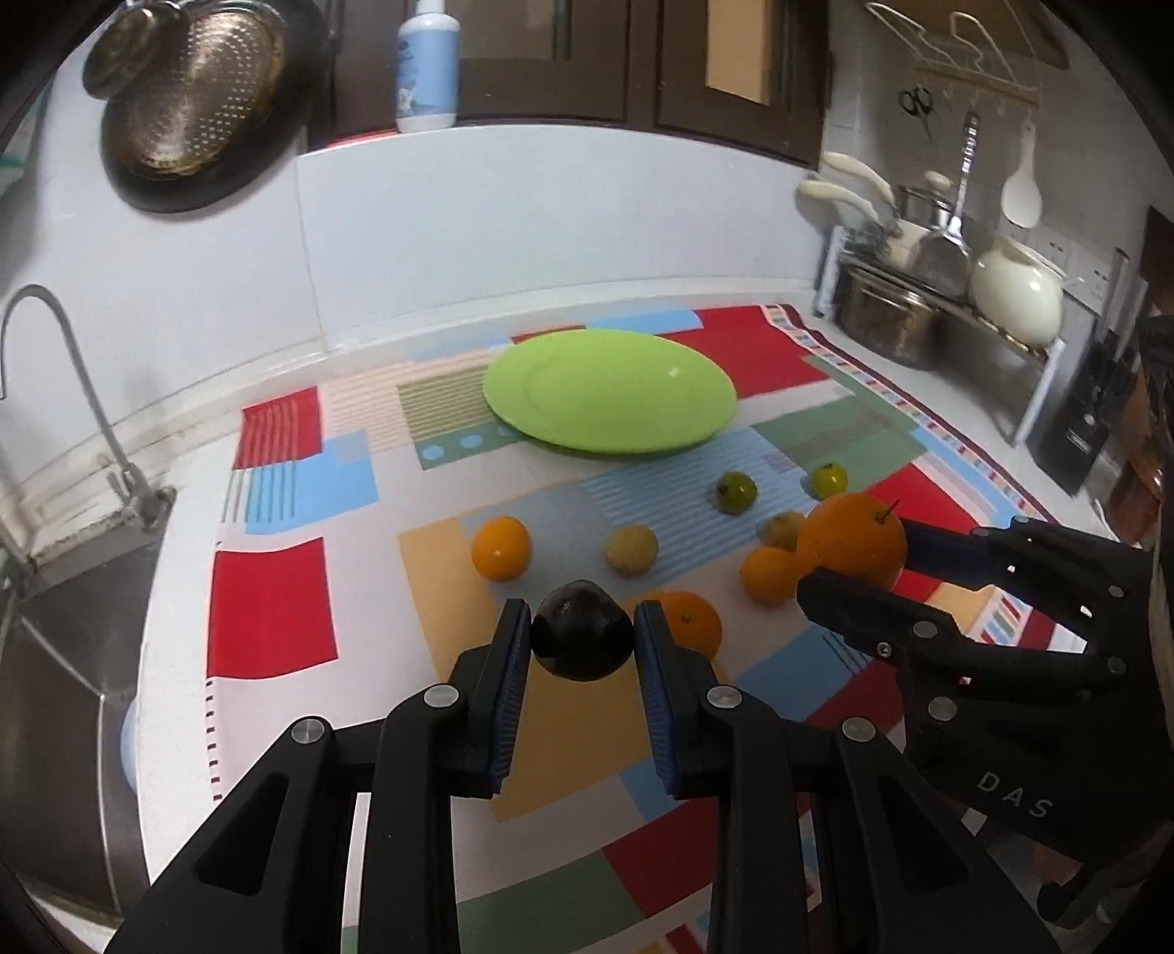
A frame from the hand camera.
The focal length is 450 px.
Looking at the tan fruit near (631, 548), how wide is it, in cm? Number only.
2.9
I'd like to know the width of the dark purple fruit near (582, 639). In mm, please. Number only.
27
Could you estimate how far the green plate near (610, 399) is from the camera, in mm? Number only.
385
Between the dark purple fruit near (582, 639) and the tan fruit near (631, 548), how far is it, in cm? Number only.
13.4
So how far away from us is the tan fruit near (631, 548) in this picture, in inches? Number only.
9.5
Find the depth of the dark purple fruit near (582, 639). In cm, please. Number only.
10.9
